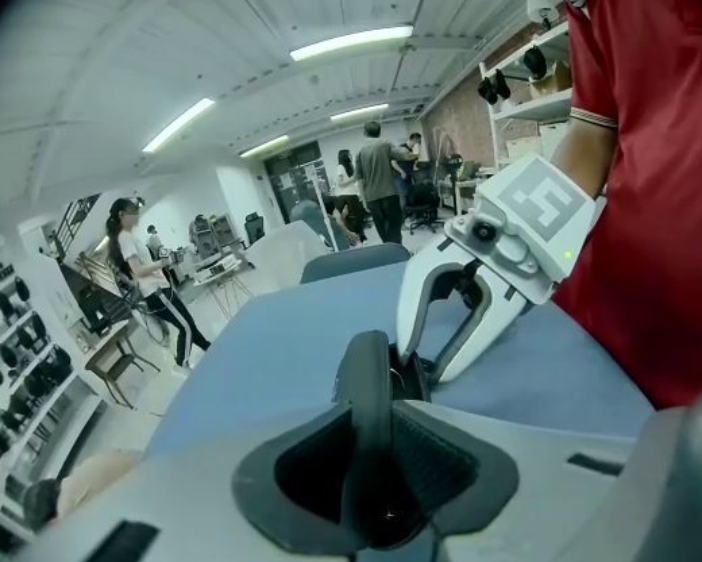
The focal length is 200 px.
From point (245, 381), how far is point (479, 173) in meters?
3.300

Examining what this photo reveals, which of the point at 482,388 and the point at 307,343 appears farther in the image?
the point at 307,343

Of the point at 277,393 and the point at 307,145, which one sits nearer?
the point at 277,393

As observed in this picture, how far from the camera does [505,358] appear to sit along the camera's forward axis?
0.585ft

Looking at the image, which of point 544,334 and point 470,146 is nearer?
point 544,334

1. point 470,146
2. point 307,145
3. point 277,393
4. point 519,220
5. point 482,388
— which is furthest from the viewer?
point 307,145

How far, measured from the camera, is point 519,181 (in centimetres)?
12.3

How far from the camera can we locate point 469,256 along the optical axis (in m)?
0.156

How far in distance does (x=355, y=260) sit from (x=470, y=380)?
406 mm

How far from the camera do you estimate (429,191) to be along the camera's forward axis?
3227mm

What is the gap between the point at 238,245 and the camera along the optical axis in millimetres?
4450

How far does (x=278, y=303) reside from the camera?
1.517 feet

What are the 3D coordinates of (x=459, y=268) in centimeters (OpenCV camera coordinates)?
(9.0, -1.2, 15.6)

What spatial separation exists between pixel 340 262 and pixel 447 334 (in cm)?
36.2

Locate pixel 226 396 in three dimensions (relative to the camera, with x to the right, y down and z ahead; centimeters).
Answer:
(-18.7, 16.4, 24.8)

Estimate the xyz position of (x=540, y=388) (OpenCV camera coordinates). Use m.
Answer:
(0.186, 0.102, 0.134)

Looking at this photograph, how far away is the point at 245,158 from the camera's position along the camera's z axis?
15.664 ft

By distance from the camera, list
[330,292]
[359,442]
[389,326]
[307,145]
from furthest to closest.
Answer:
[307,145], [330,292], [389,326], [359,442]

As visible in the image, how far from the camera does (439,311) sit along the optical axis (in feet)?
0.925

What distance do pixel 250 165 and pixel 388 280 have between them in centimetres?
619.2

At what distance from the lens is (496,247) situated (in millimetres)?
139

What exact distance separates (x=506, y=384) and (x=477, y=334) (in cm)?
8.8

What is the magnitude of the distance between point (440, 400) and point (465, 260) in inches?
5.38
